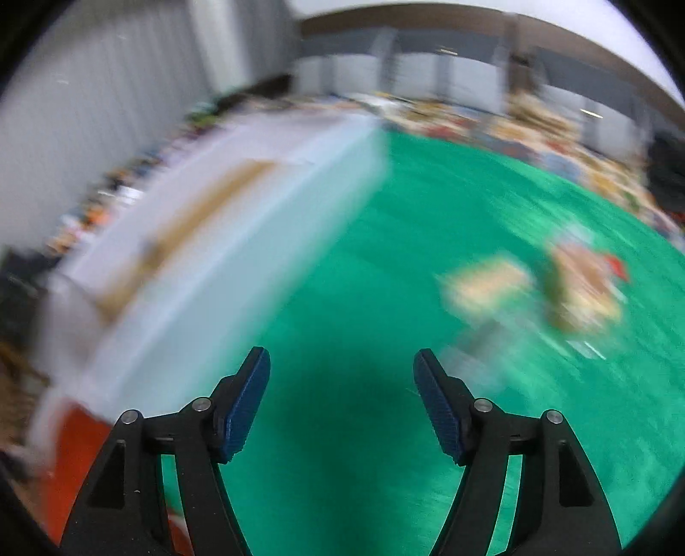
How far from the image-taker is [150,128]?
1.590m

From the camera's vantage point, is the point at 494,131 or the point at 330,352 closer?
the point at 330,352

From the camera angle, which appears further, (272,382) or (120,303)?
(120,303)

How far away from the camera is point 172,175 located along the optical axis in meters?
0.367

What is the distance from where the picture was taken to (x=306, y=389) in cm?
21.0

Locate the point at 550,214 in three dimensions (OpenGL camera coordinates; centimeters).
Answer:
(32.3, 10.6, -29.8)

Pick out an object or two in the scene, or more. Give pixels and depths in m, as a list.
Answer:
- box [239, 256]: 0.198 m

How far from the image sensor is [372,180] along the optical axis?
36.5 cm

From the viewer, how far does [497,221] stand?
0.992 ft

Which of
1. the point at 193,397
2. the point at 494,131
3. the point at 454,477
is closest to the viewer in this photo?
the point at 454,477

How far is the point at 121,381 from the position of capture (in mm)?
123

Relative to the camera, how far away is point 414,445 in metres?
0.167

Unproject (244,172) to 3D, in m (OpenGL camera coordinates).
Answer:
(-0.201, 0.236, -0.502)

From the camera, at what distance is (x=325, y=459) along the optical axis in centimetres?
17.0

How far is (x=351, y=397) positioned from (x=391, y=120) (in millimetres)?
905

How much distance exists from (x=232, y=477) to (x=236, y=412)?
0.163 meters

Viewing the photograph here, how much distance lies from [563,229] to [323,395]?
38.7 centimetres

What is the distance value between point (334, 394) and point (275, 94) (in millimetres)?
1723
